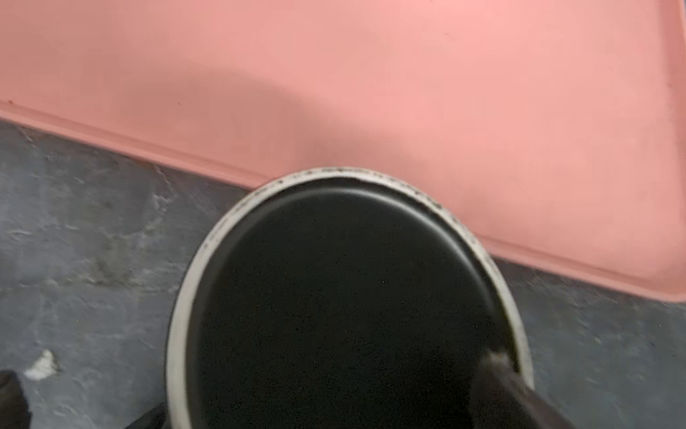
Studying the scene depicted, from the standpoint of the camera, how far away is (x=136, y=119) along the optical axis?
0.186m

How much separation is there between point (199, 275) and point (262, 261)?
0.049 ft

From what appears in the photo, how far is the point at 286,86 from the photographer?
0.213 metres

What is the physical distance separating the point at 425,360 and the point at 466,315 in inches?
0.55

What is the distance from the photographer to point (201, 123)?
0.195 metres

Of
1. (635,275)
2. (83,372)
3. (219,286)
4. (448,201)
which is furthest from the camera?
(635,275)

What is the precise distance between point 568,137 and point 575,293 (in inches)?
2.85

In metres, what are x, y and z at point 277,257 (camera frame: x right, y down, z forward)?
(-0.016, 0.009, 0.106)

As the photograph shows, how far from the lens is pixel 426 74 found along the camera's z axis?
0.238 metres

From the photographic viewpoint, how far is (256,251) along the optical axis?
105 mm

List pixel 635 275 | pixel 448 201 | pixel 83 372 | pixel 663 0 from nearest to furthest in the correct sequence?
pixel 83 372
pixel 448 201
pixel 635 275
pixel 663 0

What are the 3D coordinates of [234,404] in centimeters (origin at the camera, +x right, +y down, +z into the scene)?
(-2.3, 3.6, 9.7)

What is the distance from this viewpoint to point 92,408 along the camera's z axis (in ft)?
0.541

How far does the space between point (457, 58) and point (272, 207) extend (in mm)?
175

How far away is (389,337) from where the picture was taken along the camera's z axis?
0.111 m

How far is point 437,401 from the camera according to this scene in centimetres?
11.1

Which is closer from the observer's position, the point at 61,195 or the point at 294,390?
the point at 294,390

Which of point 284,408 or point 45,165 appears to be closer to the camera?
point 284,408

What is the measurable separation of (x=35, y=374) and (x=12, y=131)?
95 mm

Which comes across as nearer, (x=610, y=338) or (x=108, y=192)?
(x=108, y=192)

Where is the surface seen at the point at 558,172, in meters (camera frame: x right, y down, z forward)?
(0.102, -0.022, 0.249)

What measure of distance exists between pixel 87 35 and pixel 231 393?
6.75 inches

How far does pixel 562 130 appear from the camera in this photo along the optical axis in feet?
0.840
